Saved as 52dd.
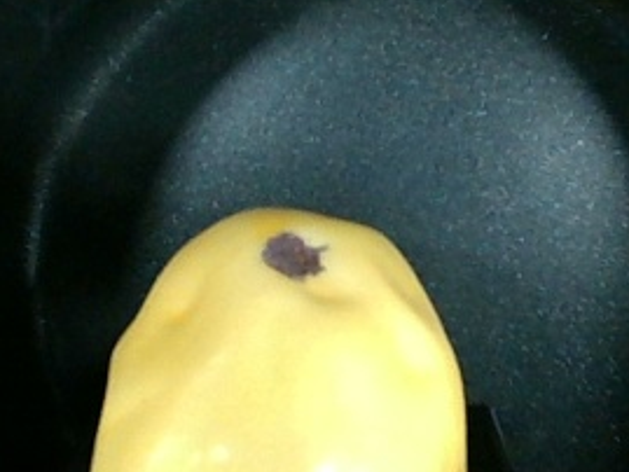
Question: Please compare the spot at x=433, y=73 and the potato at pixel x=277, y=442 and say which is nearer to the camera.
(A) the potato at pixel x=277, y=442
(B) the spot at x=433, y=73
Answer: (A)

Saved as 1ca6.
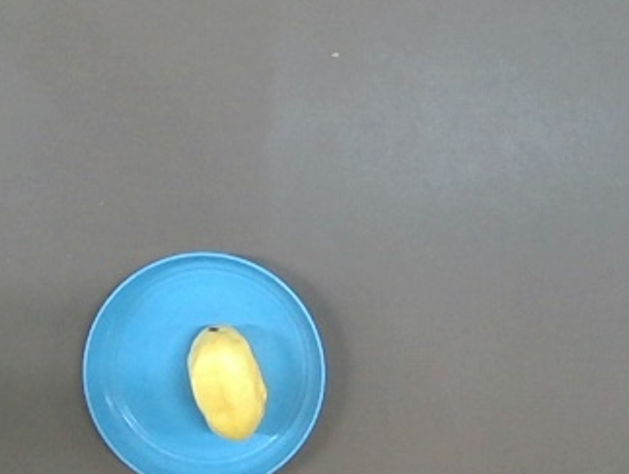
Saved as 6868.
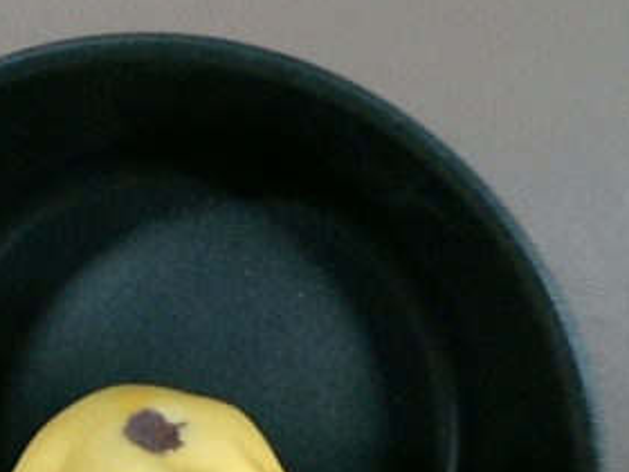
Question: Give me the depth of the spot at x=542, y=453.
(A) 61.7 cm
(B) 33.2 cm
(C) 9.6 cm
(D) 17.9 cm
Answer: (D)

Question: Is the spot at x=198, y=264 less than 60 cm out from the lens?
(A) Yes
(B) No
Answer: (A)

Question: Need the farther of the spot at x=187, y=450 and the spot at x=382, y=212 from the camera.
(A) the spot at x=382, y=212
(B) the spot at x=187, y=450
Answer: (A)

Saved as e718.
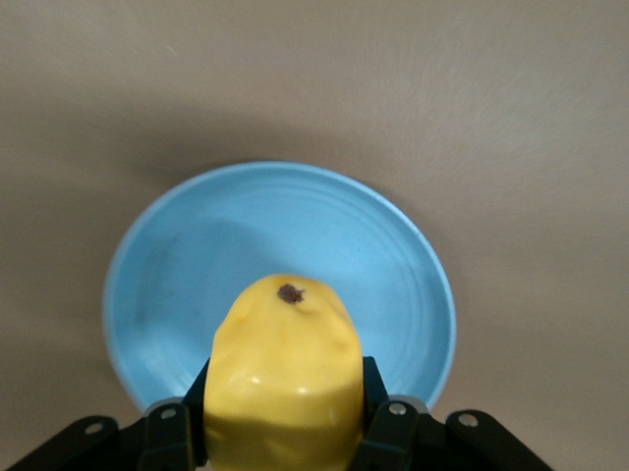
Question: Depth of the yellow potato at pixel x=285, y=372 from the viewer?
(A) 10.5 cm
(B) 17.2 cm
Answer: (A)

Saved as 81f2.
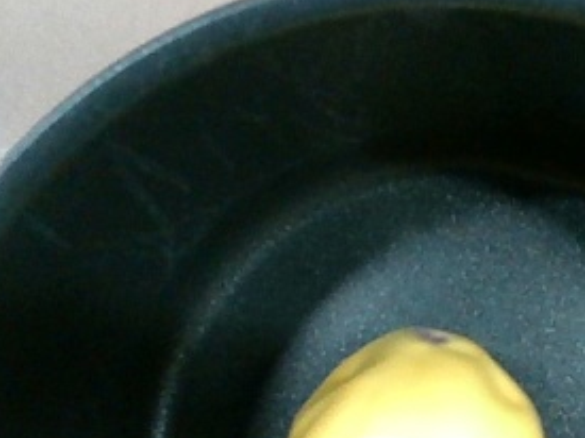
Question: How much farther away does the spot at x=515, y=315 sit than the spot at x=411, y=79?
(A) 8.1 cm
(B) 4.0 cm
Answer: (B)

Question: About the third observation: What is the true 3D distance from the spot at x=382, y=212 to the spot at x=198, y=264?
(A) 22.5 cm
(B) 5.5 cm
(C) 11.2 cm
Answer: (B)

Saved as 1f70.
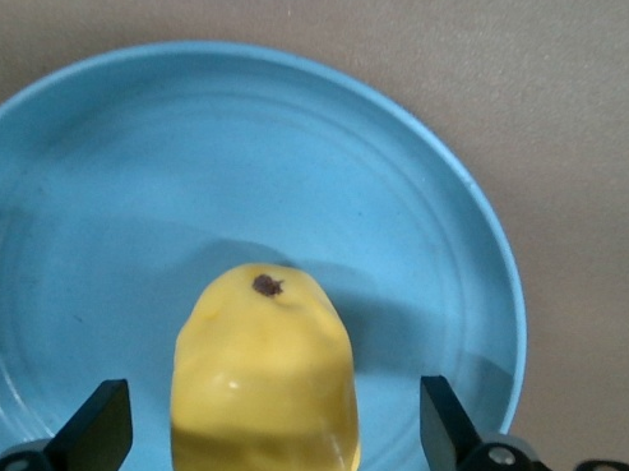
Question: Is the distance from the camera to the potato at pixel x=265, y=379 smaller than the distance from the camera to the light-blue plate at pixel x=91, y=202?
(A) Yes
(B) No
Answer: (A)

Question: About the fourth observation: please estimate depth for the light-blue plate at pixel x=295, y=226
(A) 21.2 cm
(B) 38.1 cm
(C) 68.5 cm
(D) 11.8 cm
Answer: (A)

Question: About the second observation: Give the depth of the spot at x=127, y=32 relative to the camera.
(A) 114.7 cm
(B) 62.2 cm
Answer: (B)

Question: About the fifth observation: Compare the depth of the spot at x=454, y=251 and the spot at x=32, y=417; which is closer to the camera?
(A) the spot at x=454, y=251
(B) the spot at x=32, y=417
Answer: (B)

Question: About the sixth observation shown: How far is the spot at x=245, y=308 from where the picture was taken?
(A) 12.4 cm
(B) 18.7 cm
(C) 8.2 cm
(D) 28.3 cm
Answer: (A)

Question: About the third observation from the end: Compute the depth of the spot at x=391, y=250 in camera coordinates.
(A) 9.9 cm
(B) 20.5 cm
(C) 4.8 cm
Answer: (B)

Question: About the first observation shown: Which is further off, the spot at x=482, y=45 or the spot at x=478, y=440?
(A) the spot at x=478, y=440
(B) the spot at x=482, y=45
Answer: (B)

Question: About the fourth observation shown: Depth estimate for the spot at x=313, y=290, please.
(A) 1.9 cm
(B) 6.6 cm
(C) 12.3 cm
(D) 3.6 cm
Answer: (C)

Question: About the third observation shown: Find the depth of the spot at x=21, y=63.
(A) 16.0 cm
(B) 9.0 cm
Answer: (A)

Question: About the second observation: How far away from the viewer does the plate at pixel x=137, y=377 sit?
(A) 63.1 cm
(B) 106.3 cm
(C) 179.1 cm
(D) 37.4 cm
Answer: (A)

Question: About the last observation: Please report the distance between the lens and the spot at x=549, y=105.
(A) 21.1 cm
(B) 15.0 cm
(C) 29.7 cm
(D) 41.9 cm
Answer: (B)

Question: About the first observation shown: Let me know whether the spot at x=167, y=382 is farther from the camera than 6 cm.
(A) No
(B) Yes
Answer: (B)

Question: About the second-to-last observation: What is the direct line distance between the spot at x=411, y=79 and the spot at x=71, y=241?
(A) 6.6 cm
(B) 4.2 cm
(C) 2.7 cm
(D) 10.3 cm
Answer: (A)

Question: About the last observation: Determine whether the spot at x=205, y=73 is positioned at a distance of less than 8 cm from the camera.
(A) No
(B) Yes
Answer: (A)

